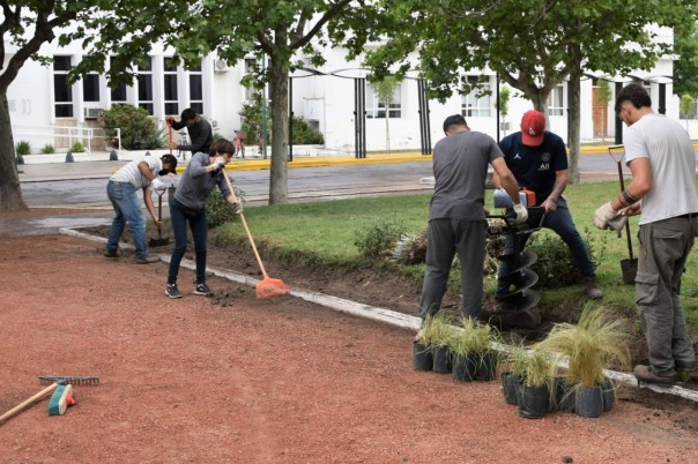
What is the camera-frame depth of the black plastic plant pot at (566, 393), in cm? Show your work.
Edges: (565, 378), (565, 412)
Actual span across the line of sight: about 21.3 cm
Span in the image = 412 - 378 = 34 px
Focal length: about 1050 px
Depth = focal length * actual span / span in the image = 1050 * 21.3 / 34 = 657.8 cm
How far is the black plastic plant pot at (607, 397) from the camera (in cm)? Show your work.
Edges: (606, 377), (609, 411)
Actual span across the line of sight: about 21.3 cm
Span in the image = sqrt((609 - 606)^2 + (411 - 377)^2) = 34 px
Depth = focal length * actual span / span in the image = 1050 * 21.3 / 34 = 657.8 cm
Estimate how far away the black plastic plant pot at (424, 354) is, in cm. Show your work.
Edges: (422, 343), (422, 371)
Actual span across the line of sight: about 20.6 cm
Span in the image = 371 - 343 = 28 px
Depth = focal length * actual span / span in the image = 1050 * 20.6 / 28 = 772.5 cm
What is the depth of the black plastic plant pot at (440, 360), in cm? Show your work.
Edges: (442, 346), (442, 374)
Actual span across the line of sight: about 20.2 cm
Span in the image = 374 - 346 = 28 px
Depth = focal length * actual span / span in the image = 1050 * 20.2 / 28 = 757.5 cm
